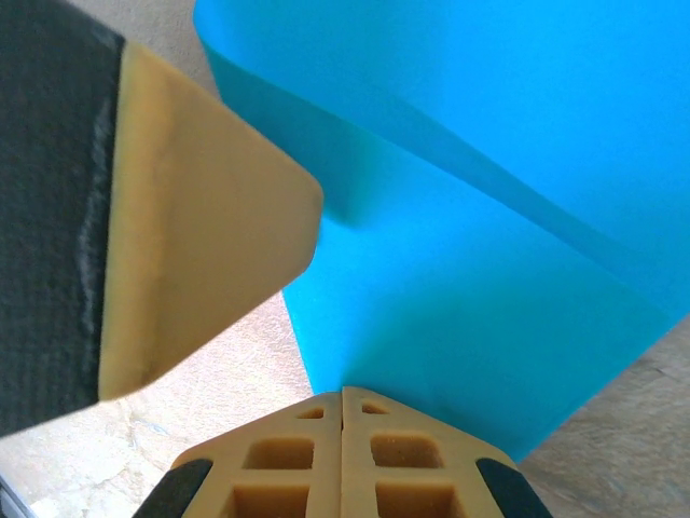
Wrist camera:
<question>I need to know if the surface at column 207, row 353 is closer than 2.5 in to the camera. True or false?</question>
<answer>false</answer>
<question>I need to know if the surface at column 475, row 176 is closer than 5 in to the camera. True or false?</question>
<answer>true</answer>
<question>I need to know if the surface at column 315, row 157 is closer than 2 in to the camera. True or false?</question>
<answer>false</answer>
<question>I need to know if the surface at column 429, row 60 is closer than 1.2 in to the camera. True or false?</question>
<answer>false</answer>
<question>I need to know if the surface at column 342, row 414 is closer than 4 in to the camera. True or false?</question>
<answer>true</answer>
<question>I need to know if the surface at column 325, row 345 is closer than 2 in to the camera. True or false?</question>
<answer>false</answer>
